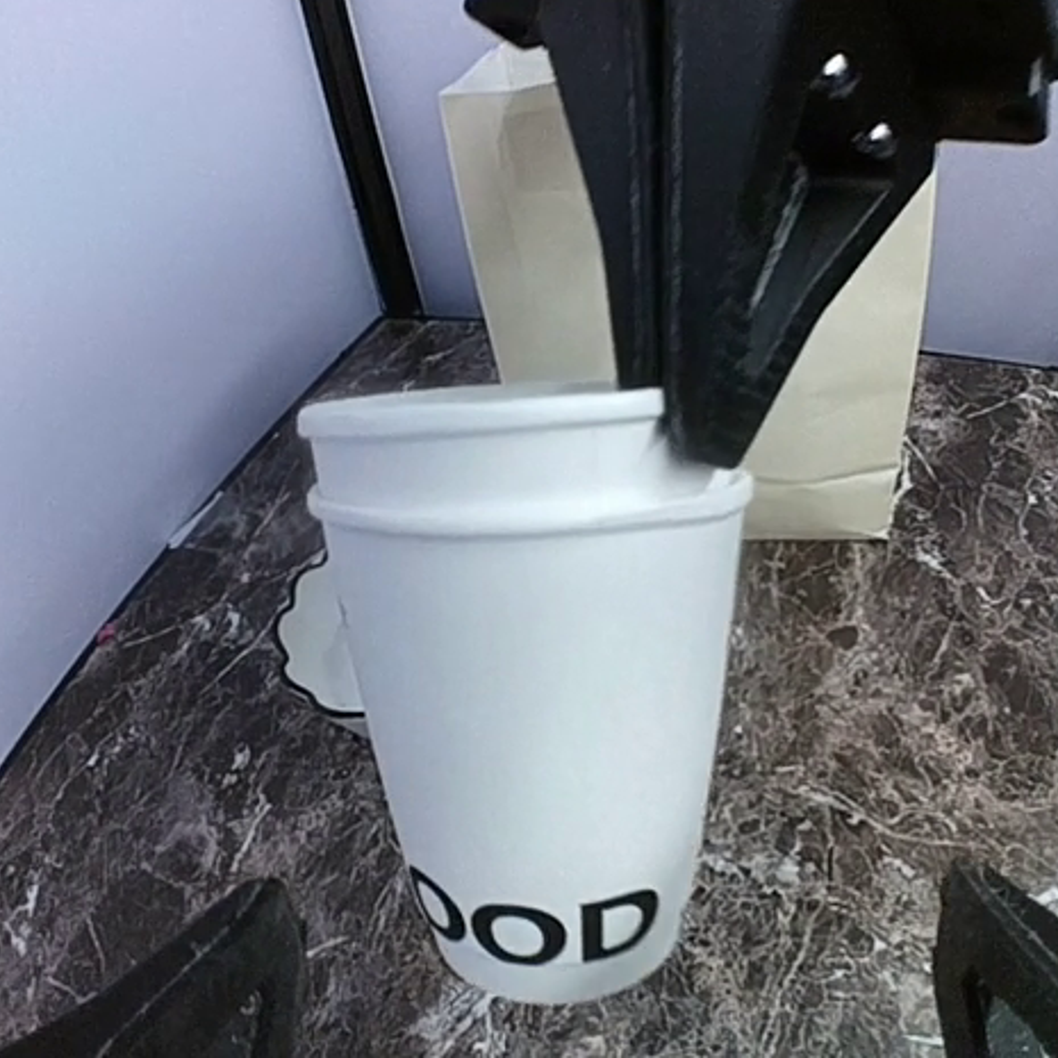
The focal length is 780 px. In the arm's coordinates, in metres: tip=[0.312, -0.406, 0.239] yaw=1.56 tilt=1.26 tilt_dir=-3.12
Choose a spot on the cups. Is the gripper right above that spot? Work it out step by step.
Cups: at (540, 717)
Where the gripper would land: below the picture
Error right in the picture ≈ -0.012 m
Error up in the picture ≈ 0.037 m
Picture right, in the arm's axes = (cos(yaw), sin(yaw)) = (cos(1.56), sin(1.56)) = (0.011, 1.000)
Picture up, in the arm's axes = (-sin(yaw), cos(yaw)) = (-1.000, 0.011)
Move = error right × picture right + error up × picture up = -0.012 × (0.011, 1.000) + 0.037 × (-1.000, 0.011) = (-0.037, -0.012) m
New position = tip + move = (0.312, -0.406) + (-0.037, -0.012) = (0.275, -0.418) m
Length of the move = √((-0.037)² + (-0.012)²) = 0.039 m
Lined up (within 0.02 m)? 0.039 ≥ 0.02, so no
